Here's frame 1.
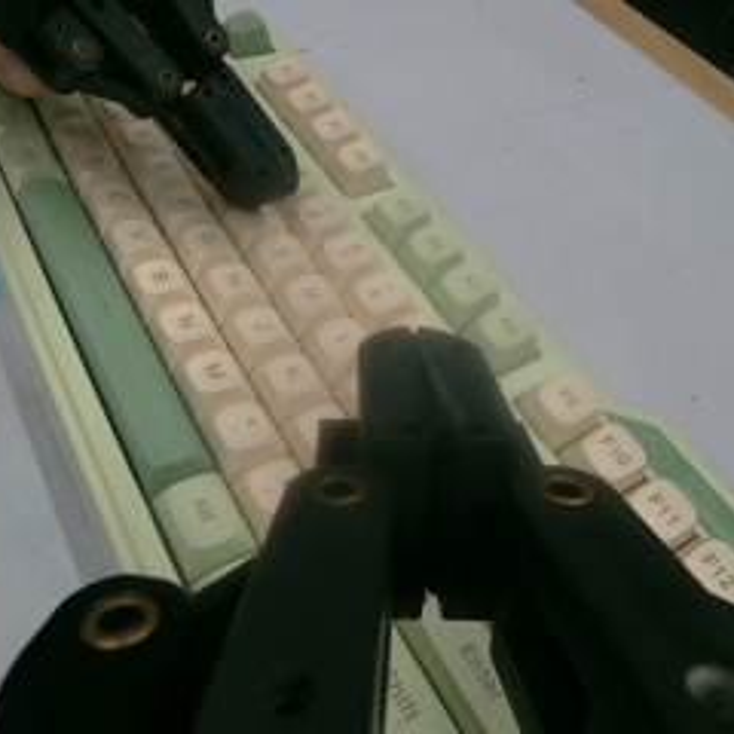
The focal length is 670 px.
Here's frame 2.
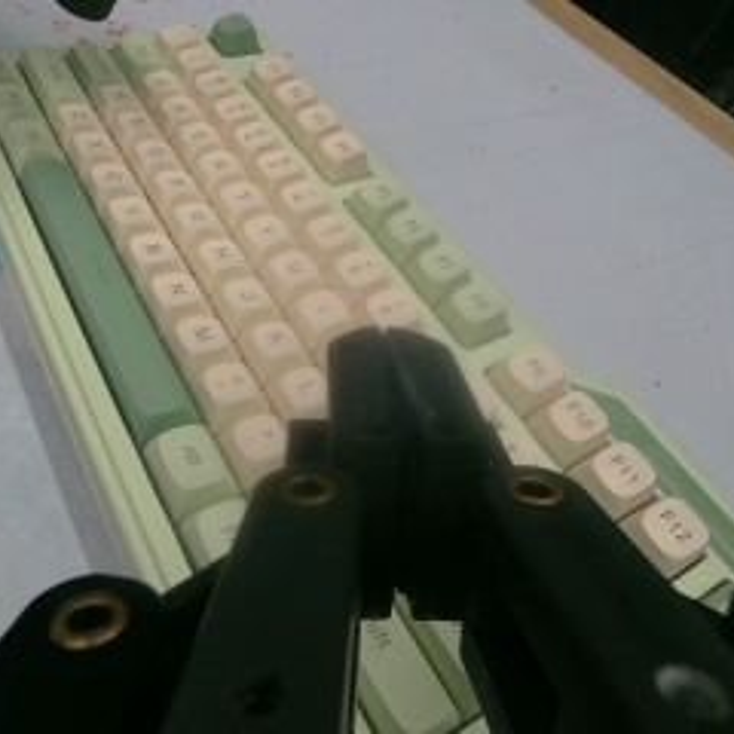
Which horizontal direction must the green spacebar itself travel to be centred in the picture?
Right
